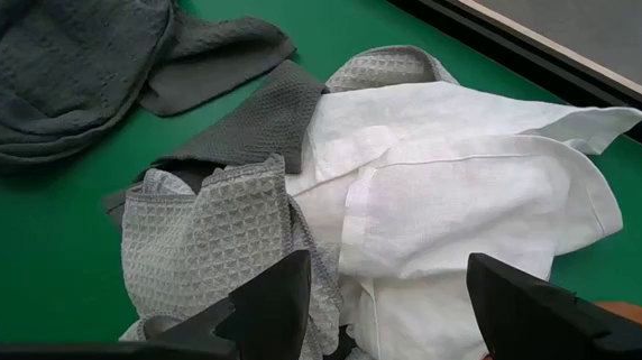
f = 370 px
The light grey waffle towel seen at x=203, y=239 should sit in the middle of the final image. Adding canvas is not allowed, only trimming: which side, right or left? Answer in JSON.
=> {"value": "right"}
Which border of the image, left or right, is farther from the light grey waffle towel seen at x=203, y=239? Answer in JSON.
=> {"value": "right"}
